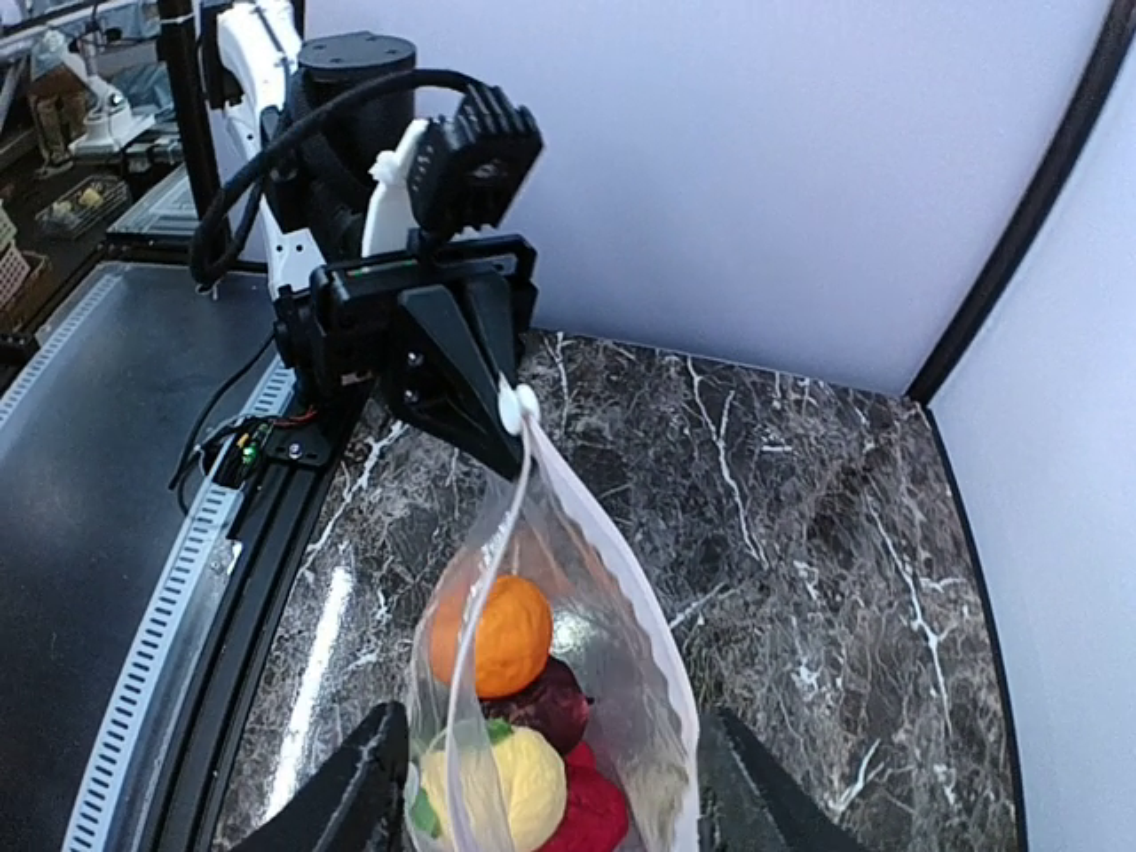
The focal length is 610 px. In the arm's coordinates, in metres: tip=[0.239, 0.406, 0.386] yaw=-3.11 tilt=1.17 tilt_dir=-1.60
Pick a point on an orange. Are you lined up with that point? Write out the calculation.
Orange: at (515, 629)
Going straight down, the gripper lands at: (485, 836)
Gap right in the picture ≈ 0.006 m
Gap up in the picture ≈ 0.099 m
Picture right, in the arm's axes = (cos(yaw), sin(yaw)) = (cos(-3.11), sin(-3.11)) = (-1.000, -0.032)
Picture up, in the arm's axes = (-sin(yaw), cos(yaw)) = (0.032, -1.000)
Move = gap right × picture right + gap up × picture up = 0.006 × (-1.000, -0.032) + 0.099 × (0.032, -1.000) = (-0.003, -0.099) m
New position = tip + move = (0.239, 0.406) + (-0.003, -0.099) = (0.236, 0.307) m
Length of the move = √((-0.003)² + (-0.099)²) = 0.099 m
Lined up (within 0.02 m)? 0.099 ≥ 0.02, so no
